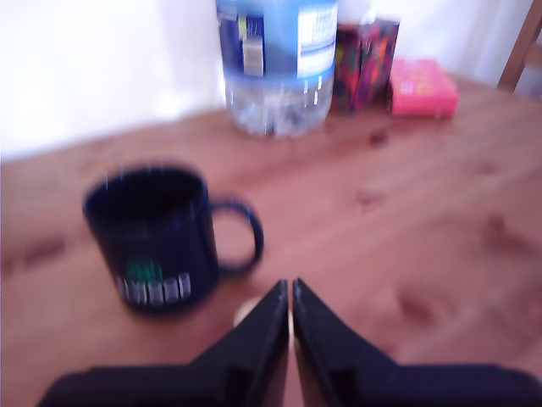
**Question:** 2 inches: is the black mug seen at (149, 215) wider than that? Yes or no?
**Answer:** Yes.

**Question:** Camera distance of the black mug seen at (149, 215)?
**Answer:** 30.9 centimetres.

